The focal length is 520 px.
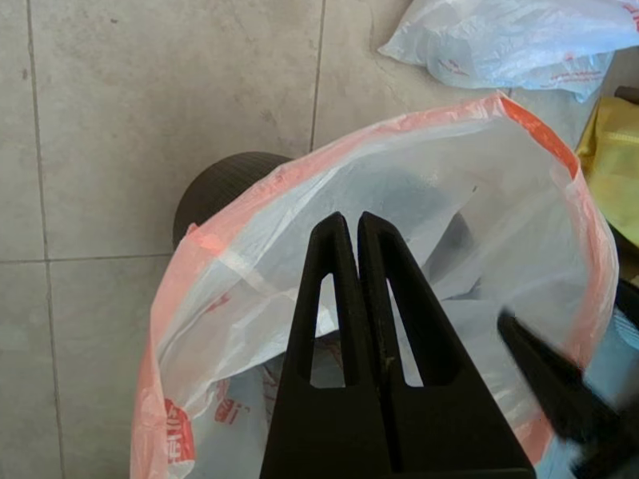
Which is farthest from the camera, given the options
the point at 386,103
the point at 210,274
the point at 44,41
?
the point at 386,103

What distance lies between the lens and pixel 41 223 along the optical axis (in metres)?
0.561

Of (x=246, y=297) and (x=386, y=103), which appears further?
(x=386, y=103)

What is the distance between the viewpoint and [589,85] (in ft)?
2.399

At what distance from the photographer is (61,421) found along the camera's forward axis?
2.059 feet

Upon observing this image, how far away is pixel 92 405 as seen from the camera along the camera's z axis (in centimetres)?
63.8

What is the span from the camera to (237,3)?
0.564 meters

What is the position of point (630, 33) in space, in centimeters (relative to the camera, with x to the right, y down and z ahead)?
(35.5, -23.6, 60.6)

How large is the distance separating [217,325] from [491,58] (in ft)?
1.678

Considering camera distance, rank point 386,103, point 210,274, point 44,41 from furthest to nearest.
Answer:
point 386,103 > point 44,41 > point 210,274

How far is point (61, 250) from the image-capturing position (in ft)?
1.892

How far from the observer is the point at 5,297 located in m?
0.566

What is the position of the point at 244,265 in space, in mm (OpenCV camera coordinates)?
(-40, 14, 276)

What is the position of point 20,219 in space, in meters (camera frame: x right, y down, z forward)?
(-0.322, -0.021, 0.552)

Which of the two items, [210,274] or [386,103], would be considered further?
[386,103]

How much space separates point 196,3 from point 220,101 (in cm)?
10.3

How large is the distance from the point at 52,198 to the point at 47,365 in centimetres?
20.0

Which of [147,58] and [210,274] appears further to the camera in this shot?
[147,58]

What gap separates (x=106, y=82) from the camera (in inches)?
21.39

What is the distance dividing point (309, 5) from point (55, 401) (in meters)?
0.553

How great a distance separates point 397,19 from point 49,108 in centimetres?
41.1

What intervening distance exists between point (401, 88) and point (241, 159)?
0.232 meters

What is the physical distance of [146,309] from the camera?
24.86 inches
